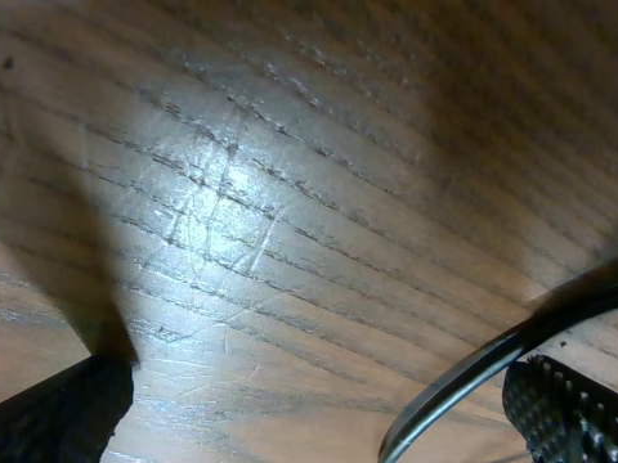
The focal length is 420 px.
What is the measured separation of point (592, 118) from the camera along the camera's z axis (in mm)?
58

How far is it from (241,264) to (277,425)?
6.5 cm

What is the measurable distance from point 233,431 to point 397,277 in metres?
0.074

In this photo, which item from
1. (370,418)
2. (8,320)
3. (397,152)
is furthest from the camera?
(370,418)

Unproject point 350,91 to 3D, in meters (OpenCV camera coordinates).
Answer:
(0.006, -0.018, 0.055)

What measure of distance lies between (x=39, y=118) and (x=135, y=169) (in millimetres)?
13

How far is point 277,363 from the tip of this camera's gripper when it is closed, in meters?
0.009

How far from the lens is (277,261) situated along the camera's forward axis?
7.5cm

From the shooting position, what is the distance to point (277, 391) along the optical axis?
106mm

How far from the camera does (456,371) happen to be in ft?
0.334

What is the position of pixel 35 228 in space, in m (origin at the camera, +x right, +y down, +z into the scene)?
(-0.044, -0.001, 0.068)

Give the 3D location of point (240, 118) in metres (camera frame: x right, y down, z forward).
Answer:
(-0.009, -0.015, 0.057)

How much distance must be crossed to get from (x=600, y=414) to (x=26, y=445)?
0.097 m

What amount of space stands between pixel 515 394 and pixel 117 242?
0.094 meters

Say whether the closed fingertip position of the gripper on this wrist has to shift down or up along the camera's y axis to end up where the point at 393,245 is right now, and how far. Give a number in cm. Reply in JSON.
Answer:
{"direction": "up", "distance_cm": 3.2}

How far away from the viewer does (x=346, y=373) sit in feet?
0.332

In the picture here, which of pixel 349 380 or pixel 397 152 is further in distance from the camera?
pixel 349 380

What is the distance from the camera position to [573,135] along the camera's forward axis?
0.060 m

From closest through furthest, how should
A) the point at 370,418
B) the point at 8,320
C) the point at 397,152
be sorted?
the point at 397,152 < the point at 8,320 < the point at 370,418

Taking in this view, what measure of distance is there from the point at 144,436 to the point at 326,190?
3.92 inches

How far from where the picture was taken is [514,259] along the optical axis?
0.251 ft

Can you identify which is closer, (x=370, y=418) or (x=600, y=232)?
(x=600, y=232)

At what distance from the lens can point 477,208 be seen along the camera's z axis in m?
0.068

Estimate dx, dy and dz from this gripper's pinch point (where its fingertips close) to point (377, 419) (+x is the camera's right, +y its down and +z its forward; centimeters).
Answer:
(1.8, 2.0, 2.2)

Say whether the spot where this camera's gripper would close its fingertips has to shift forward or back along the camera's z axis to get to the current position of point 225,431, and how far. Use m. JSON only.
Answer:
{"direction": "forward", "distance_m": 0.024}

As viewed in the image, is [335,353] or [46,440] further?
[335,353]

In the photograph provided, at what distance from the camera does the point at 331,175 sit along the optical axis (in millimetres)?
63
